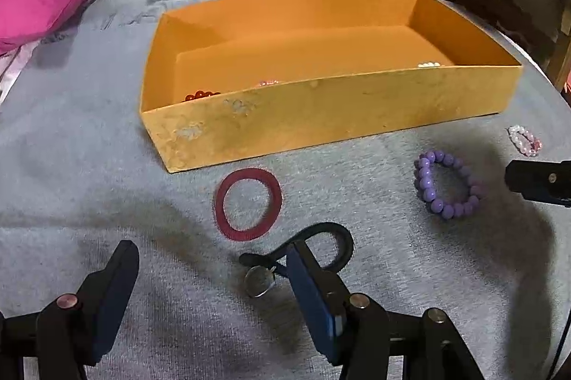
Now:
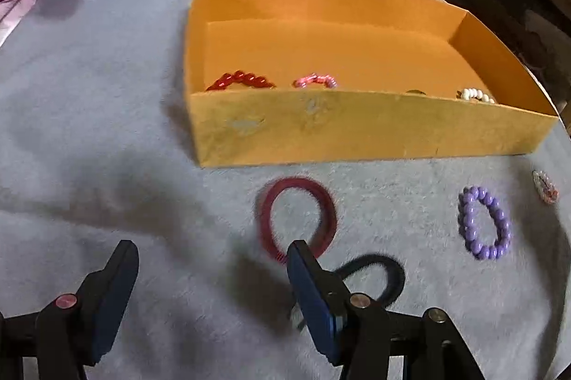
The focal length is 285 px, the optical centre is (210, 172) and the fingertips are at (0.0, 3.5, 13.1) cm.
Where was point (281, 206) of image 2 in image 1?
[235, 195]
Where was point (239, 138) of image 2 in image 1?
[190, 144]
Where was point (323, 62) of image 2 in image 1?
[276, 69]
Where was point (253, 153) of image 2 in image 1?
[207, 154]
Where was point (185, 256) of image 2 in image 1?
[159, 249]
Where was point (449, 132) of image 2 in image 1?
[397, 106]
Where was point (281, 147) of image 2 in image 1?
[228, 146]
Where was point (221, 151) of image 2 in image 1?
[180, 157]
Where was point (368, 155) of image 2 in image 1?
[313, 141]
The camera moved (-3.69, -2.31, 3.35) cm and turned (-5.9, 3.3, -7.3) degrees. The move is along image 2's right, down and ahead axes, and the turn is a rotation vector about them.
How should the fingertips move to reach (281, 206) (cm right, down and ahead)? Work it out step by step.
Match in image 1: (235, 195)
Lens distortion: small
Corrected for the turn = (235, 195) rotated by (5.9, -3.3, 7.3) degrees = (217, 168)
Parallax in x = 217 - 281 = -64 px
Pixels from centre = 217 - 210 = 7 px
Depth = (focal length * move right - pixels from centre * move ahead) / parallax = (285 * (-3.69) - 7 * 3.35) / (-64) = (-1051.65 - 23.45) / (-64) = -1075.1 / (-64) = 16.8 cm
Right of the camera: about 4.3 cm
Down from the camera: about 2.1 cm
From the fingertips = (right, down, depth) - fingertips = (4.3, 2.1, 16.8) - (0.0, 3.5, 13.1) = (4.3, -1.4, 3.7) cm
If I closed now, would that point be between the fingertips? no
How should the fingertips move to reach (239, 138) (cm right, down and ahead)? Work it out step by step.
Match in image 1: (190, 144)
Lens distortion: small
Corrected for the turn = (190, 144) rotated by (5.9, -3.3, 7.3) degrees = (179, 110)
Parallax in x = 179 - 239 = -60 px
Pixels from centre = 179 - 210 = -31 px
Depth = (focal length * move right - pixels from centre * move ahead) / parallax = (285 * (-3.69) - (-31) * 3.35) / (-60) = (-1051.65 - (-103.85)) / (-60) = -947.8 / (-60) = 15.8 cm
Right of the camera = (x - centre x) * depth / focal length = (239 - 210) * 15.8 / 285 = 1.6 cm
Down from the camera = (y - centre y) * depth / focal length = (138 - 172) * 15.8 / 285 = -1.9 cm
From the fingertips = (right, down, depth) - fingertips = (1.6, -1.9, 15.8) - (0.0, 3.5, 13.1) = (1.6, -5.4, 2.7) cm
If I closed now, would that point be between the fingertips? no
